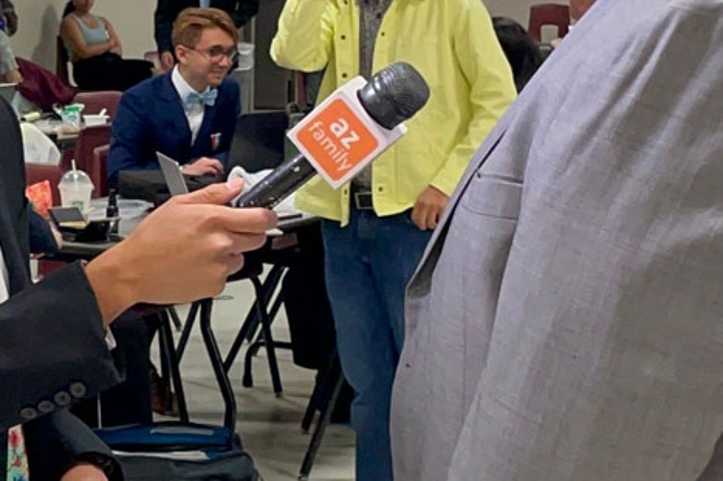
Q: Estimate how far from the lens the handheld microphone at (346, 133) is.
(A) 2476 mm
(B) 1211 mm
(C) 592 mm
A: (A)
